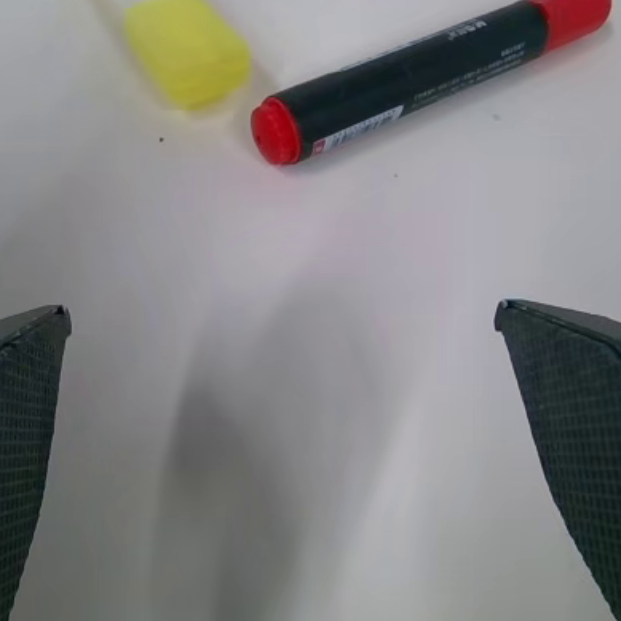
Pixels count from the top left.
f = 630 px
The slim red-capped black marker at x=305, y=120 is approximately 1.7 centimeters in width.
